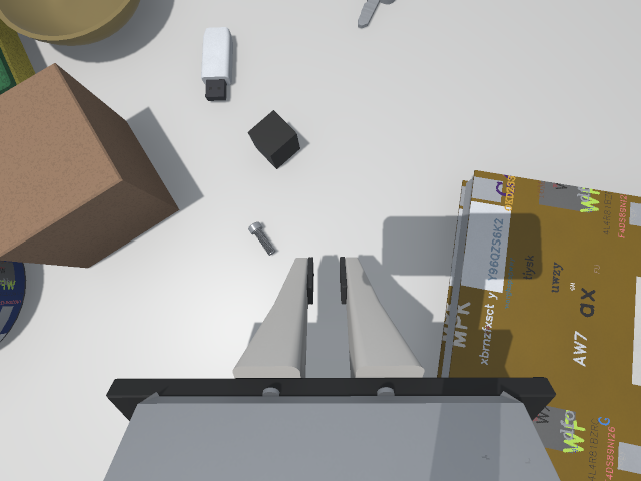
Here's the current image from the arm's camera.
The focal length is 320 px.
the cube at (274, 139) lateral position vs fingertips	29 millimeters to the left
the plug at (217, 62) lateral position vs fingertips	68 millimeters to the left
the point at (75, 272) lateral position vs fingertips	151 millimeters to the left
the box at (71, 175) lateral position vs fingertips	114 millimeters to the left
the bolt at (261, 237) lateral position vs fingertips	37 millimeters to the left
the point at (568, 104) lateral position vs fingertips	149 millimeters to the right
